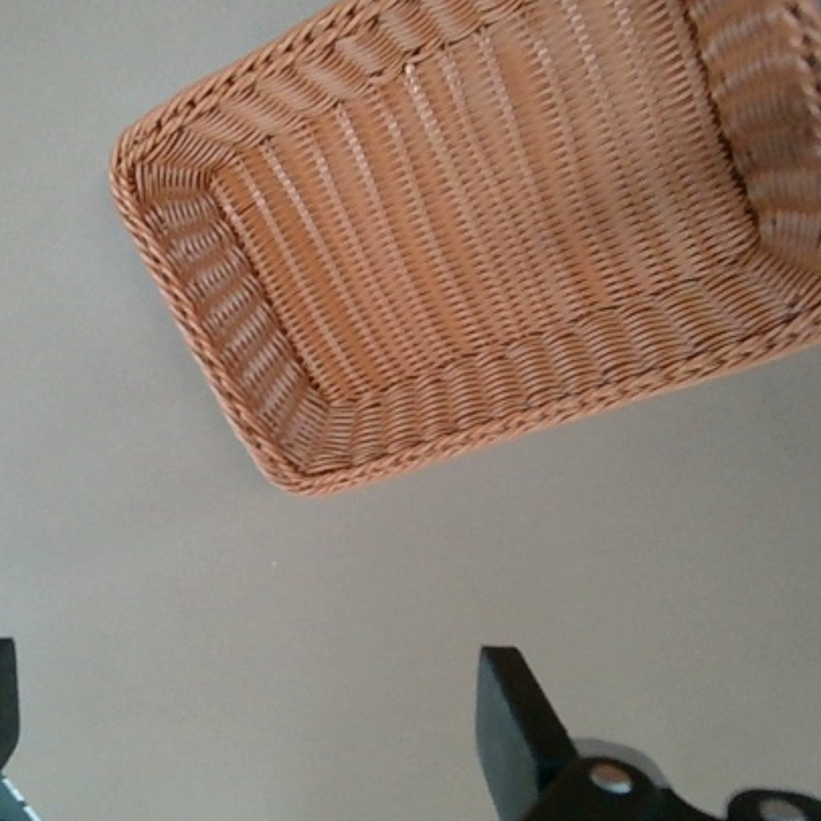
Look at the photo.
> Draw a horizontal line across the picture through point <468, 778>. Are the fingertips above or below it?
The fingertips appear above point <468, 778> in the picture.
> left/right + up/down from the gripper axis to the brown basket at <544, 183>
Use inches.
It's 5.9 inches right and 6.1 inches up in the gripper's frame.
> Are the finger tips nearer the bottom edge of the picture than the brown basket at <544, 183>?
Yes.
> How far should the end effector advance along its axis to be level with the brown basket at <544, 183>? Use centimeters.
28.9 centimeters in the pointing direction.
